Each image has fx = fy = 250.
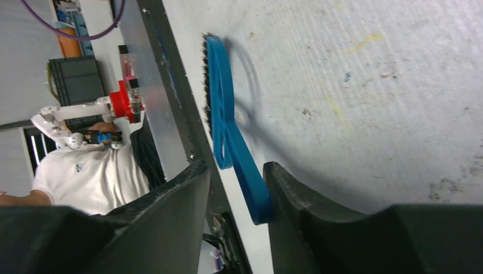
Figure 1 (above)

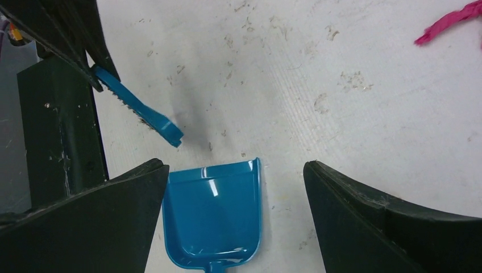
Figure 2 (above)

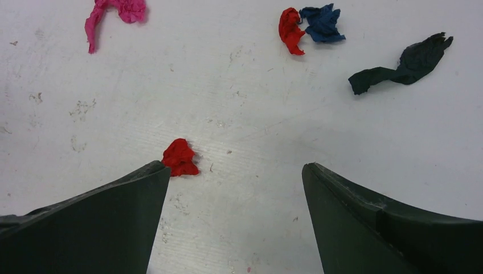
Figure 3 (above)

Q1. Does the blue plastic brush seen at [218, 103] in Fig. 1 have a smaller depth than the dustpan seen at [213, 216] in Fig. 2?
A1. Yes

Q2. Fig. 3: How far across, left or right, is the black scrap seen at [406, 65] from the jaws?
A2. Right: 201mm

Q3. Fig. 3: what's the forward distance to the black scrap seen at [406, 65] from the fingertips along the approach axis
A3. 167mm

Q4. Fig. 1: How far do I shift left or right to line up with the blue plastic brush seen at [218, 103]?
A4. Left: 12mm

